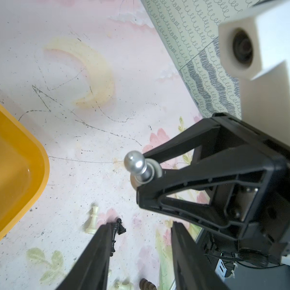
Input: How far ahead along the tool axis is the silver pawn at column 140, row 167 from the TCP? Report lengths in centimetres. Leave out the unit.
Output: 2.0
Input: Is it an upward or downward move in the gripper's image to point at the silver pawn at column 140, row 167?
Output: up
